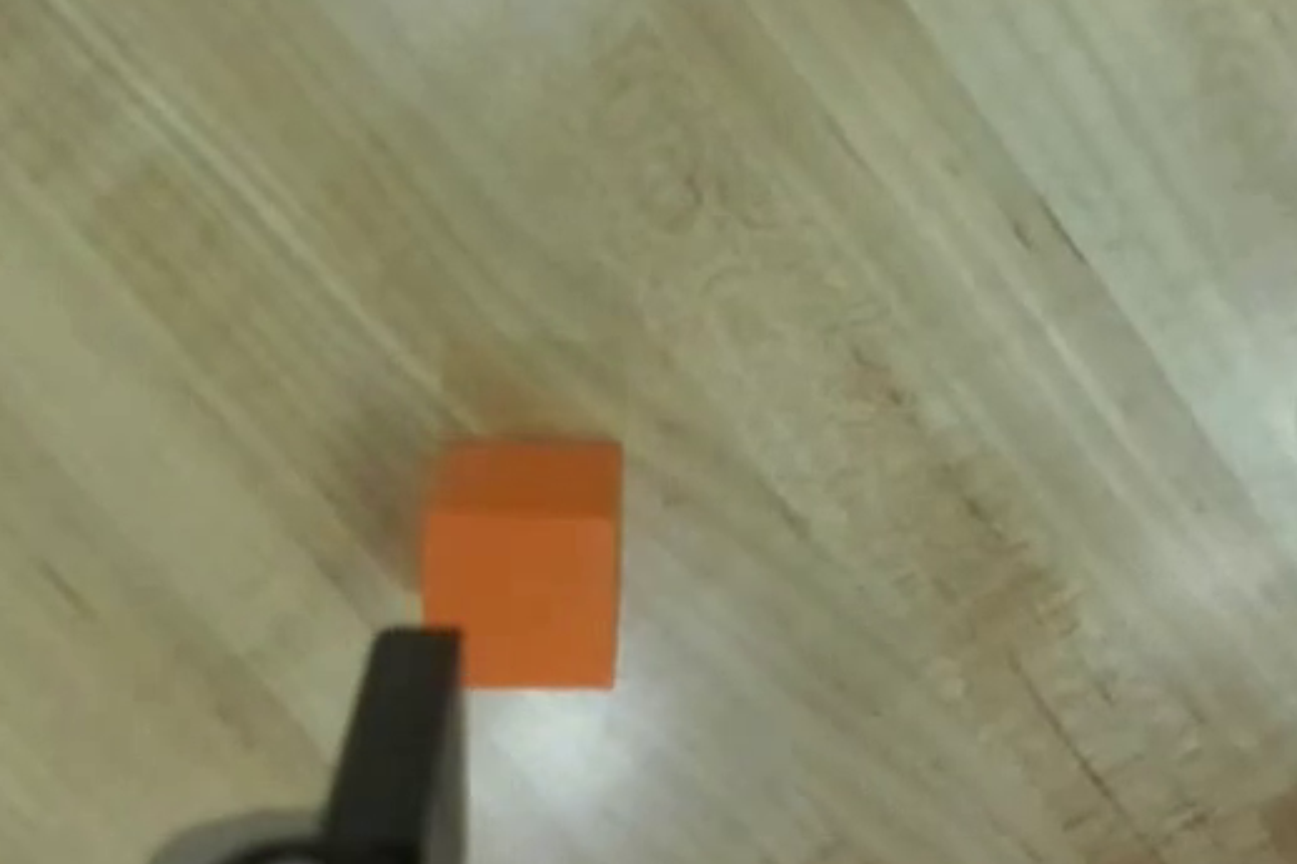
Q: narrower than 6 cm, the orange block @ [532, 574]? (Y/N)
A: Y.
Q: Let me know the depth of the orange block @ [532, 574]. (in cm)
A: In camera coordinates, the orange block @ [532, 574] has a depth of 23.7 cm.
